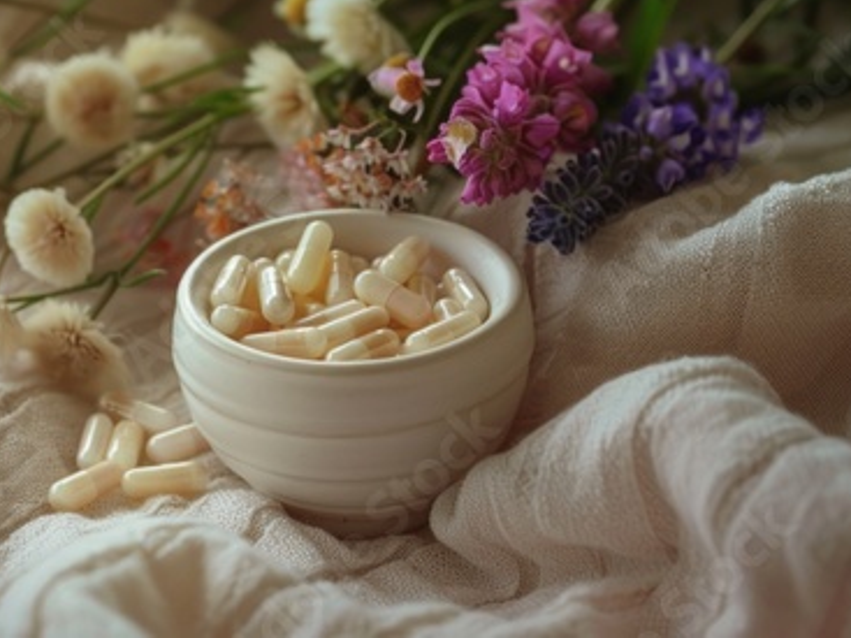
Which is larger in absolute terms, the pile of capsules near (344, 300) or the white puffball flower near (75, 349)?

the pile of capsules

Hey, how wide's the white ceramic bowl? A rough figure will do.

7 cm

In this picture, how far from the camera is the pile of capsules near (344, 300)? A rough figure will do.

48 cm

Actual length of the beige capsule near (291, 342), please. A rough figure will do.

2 cm

